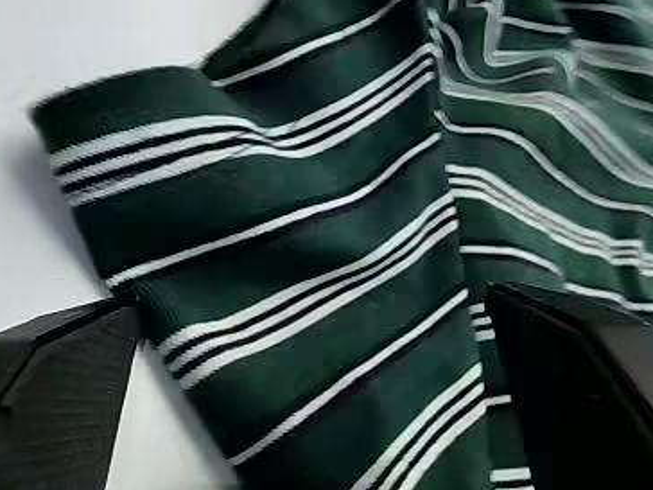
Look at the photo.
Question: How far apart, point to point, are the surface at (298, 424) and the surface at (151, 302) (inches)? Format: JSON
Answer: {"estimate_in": 1.5}

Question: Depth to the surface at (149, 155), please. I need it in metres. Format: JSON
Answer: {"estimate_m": 0.110}

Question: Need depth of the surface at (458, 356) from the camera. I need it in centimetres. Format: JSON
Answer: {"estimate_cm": 12.5}

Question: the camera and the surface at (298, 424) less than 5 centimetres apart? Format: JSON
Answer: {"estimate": false}

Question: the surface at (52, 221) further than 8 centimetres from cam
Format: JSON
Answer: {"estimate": true}

